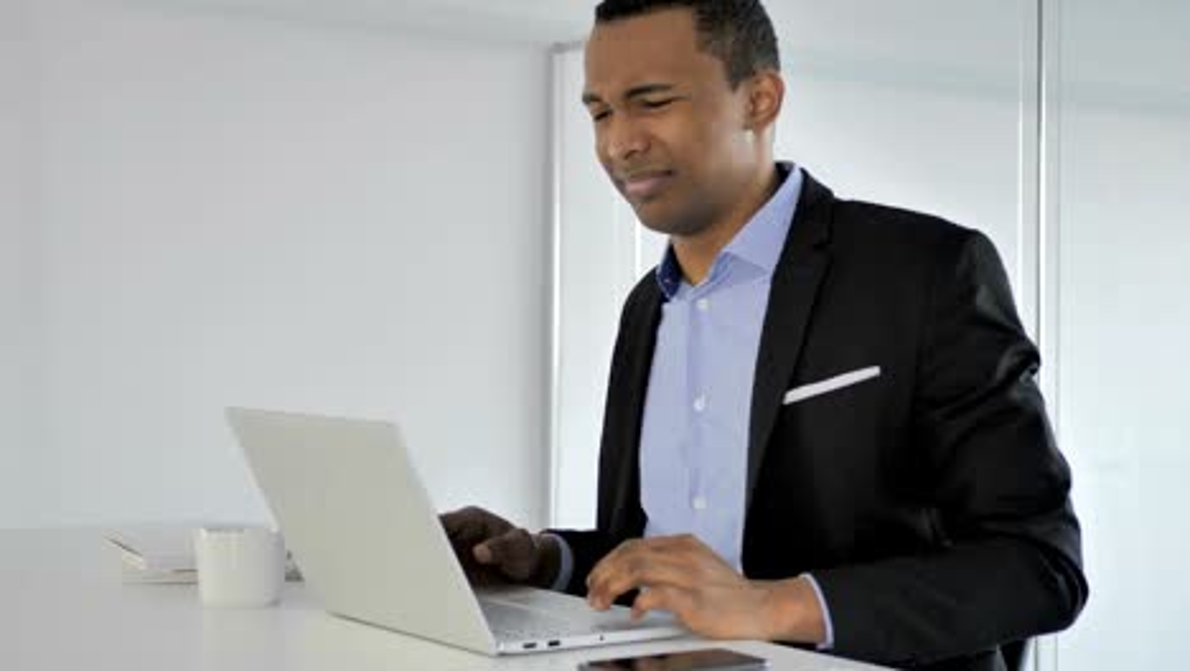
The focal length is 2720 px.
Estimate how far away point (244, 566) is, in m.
2.72
